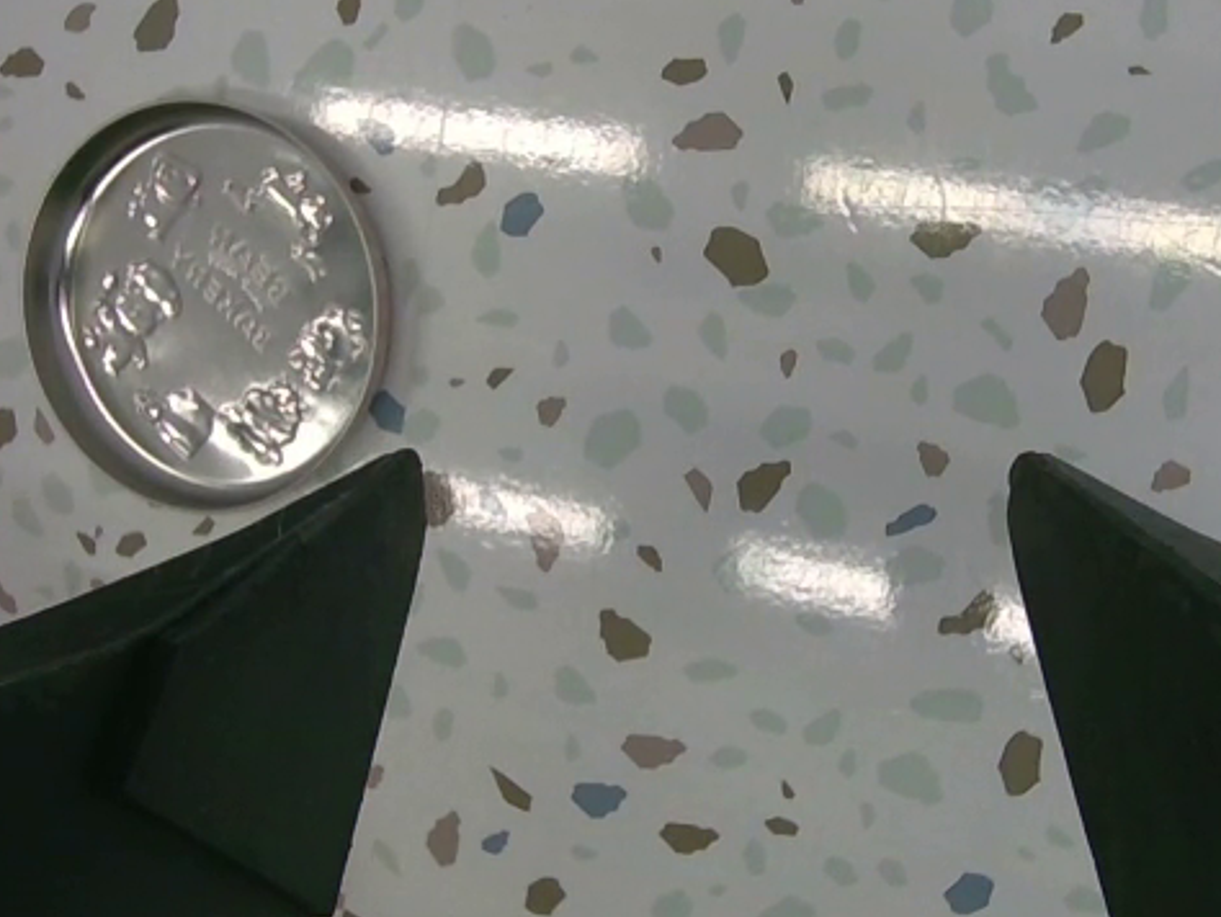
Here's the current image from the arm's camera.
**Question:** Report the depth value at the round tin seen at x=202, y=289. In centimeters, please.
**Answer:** It's roughly 34.7 centimeters from the lens.

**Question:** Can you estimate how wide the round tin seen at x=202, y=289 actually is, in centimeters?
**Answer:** That'd be about 13.5 centimeters.

